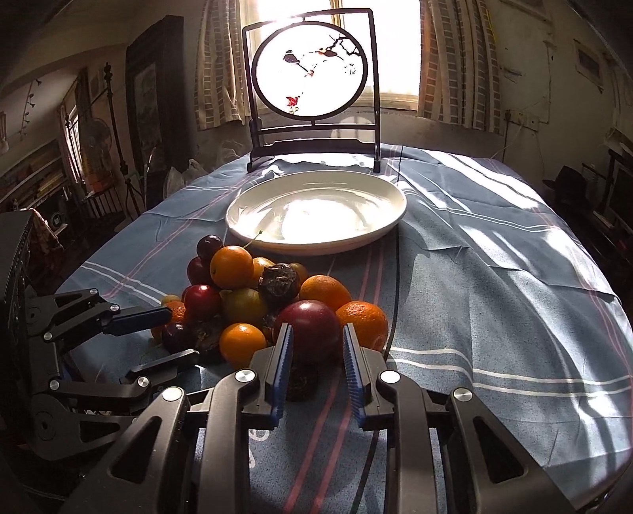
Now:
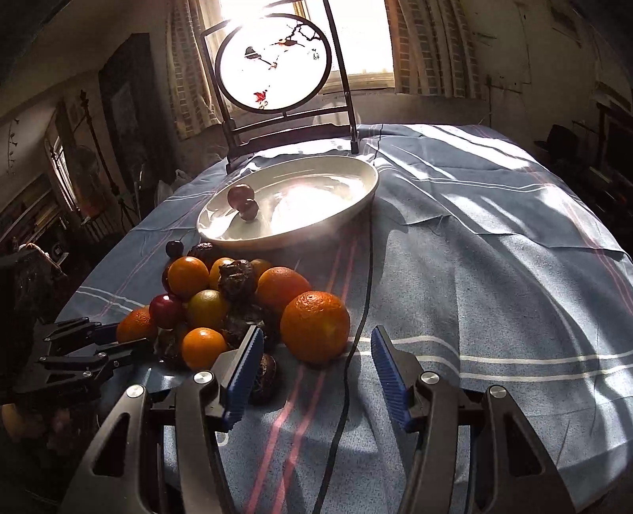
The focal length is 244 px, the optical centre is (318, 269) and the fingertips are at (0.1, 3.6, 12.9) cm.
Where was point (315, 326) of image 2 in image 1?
[364, 334]
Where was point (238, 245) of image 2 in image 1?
[272, 247]
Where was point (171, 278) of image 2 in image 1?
[214, 270]
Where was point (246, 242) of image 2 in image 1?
[281, 245]
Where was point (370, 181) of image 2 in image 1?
[399, 205]
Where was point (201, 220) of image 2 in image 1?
[230, 215]
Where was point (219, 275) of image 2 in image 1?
[260, 276]
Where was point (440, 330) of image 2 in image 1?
[460, 345]
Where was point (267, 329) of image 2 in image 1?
[307, 331]
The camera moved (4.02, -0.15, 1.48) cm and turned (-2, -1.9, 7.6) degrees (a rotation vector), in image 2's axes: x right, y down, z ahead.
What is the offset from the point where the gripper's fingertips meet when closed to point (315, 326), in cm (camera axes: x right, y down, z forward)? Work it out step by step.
In image 1: (364, 334)
Lens distortion: small
Without the rotation = (364, 334) rotated by (2, 1.9, -7.6) degrees = (380, 318)
Shift in x = 380 − 315 = 65 px
Pixels from centre = 380 − 318 = 62 px
Depth = (focal length × move right − pixels from centre × move ahead) / shift = (244 × 4.02 − 62 × 1.48) / 65 = (980.88 − 91.76) / 65 = 889.12 / 65 = 13.7 cm
Right of the camera = (x − centre x) × depth / focal length = (315 − 318) × 13.7 / 244 = -0.2 cm
Down from the camera = (y − centre y) × depth / focal length = (326 − 269) × 13.7 / 244 = 3.2 cm
Offset = (right, down, depth) − fingertips = (-0.2, 3.2, 13.7) − (0.1, 3.6, 12.9) = (-0.3, -0.4, 0.8) cm
Between the fingers? maybe
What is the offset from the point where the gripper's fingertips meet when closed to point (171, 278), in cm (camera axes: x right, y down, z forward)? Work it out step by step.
In image 1: (214, 270)
Lens distortion: too large to triangulate
Depth by eye ≈ 18.7 cm
Right of the camera ≈ -13.0 cm
Down from the camera ≈ 0.8 cm
Offset = (right, down, depth) − fingertips = (-13.0, 0.8, 18.7) − (0.1, 3.6, 12.9) = (-13.1, -2.8, 5.8) cm
Between the fingers? no
